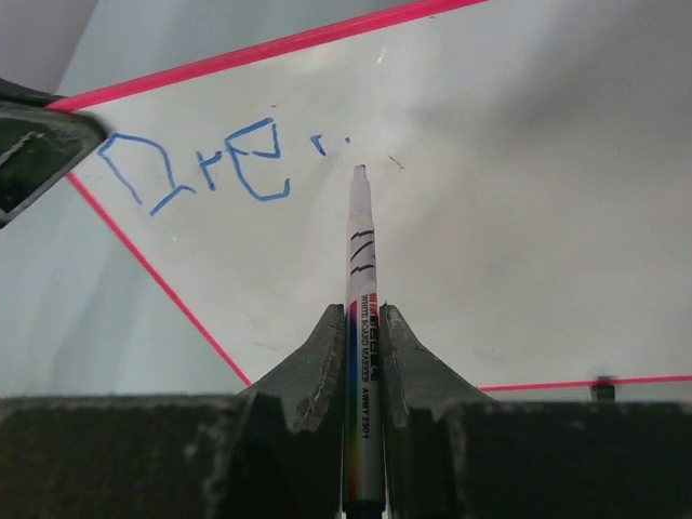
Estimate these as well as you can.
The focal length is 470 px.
Q1. how much behind the surface at (190,137) is the surface at (580,346)
(in cm)
A1. 8.0 centimetres

Q2. Who is nearer to the camera, the surface at (441,325) or the surface at (329,29)?
A2. the surface at (329,29)

Q3. What is the distance between the camera and the surface at (358,279)? (in cm)
A3. 15.1 centimetres

Q4. For this image, determine the depth of the surface at (169,188). (in cm)
A4. 29.0 centimetres

Q5. Where along the depth axis is the surface at (378,212), counting from the camera? (in cm)
A5. 28.6 centimetres

Q6. How far would I have to move to get from the surface at (190,137) to the surface at (441,325) in a straight line? (in cm)
A6. 20.9 centimetres

Q7. how far is the surface at (329,29) from the surface at (169,188) in real life
(in cm)
A7. 13.8 centimetres

